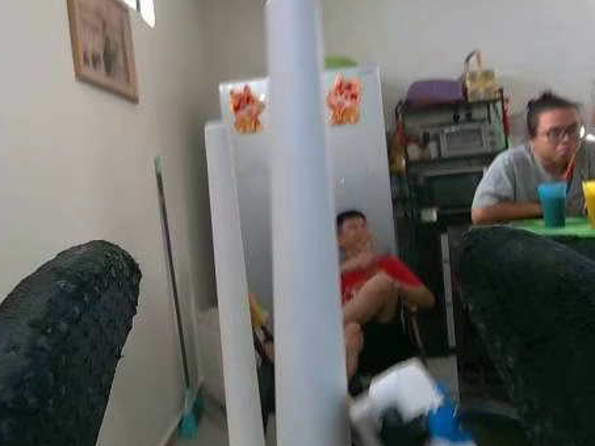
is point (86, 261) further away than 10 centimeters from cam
No
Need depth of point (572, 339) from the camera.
7.1 centimeters
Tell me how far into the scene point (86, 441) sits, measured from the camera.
6.9 centimeters
